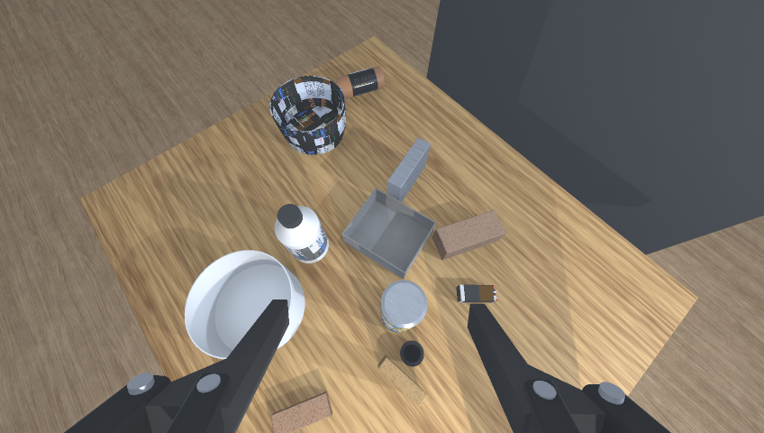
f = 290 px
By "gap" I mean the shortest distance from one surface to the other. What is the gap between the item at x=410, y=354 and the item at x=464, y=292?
about 88 mm
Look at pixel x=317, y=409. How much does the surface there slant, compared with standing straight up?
about 90 deg
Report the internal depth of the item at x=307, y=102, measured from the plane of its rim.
about 69 mm
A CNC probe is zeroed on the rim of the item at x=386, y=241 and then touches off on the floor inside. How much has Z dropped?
about 39 mm
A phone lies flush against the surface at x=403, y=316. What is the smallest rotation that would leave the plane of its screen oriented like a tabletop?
about 0 deg
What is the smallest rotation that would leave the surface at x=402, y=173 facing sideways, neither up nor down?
about 89 deg
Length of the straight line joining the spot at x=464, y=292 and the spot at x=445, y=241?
about 82 mm
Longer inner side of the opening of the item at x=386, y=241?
about 113 mm
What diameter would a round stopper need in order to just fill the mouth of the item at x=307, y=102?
about 129 mm
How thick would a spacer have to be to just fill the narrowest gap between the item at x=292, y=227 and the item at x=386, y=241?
about 26 mm
